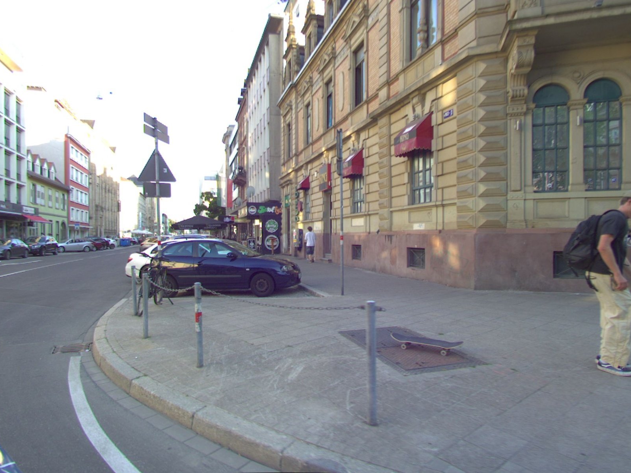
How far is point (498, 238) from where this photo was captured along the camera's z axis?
28.7 feet

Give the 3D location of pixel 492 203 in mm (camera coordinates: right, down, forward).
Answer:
(3772, -688, 8728)

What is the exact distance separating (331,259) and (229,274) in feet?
29.0

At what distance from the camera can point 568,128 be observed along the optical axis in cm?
862

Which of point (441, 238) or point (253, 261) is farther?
point (441, 238)

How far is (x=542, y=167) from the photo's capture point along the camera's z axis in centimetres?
870

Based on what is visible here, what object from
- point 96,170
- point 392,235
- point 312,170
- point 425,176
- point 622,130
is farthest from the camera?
point 96,170

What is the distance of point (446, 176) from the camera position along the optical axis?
1004 centimetres

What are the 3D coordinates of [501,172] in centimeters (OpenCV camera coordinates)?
(395, -134, 872)

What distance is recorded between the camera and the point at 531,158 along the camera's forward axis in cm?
863

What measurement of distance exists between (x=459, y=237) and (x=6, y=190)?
44428mm

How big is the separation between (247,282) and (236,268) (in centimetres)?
42

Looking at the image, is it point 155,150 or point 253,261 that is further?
point 253,261

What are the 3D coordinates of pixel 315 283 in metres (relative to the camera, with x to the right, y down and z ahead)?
(-0.01, 1.20, 10.36)

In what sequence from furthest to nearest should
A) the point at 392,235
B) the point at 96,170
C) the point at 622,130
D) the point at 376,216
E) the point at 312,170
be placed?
1. the point at 96,170
2. the point at 312,170
3. the point at 376,216
4. the point at 392,235
5. the point at 622,130

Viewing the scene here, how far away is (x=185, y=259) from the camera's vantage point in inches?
373

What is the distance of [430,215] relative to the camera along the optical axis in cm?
1076

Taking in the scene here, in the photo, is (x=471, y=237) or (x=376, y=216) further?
(x=376, y=216)

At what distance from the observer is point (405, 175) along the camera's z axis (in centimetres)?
1172

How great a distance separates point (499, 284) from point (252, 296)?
5.47 metres

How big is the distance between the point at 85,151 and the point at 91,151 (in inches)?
218

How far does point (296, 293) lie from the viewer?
31.2ft

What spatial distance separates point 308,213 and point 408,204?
10.7 meters
